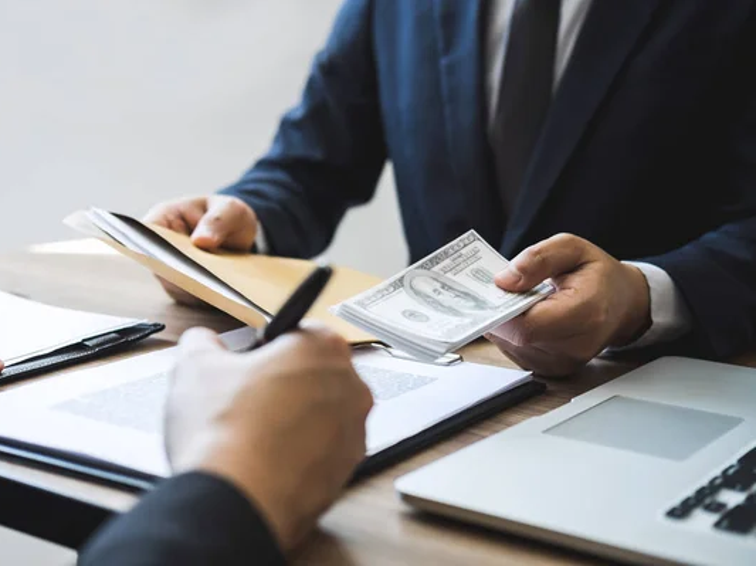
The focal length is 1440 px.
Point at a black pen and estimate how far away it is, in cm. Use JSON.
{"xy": [294, 307], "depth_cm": 79.1}
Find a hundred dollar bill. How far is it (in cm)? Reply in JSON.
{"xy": [440, 300], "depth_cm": 101.5}
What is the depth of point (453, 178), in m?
1.392
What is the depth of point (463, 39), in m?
1.367
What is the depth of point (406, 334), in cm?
96.7
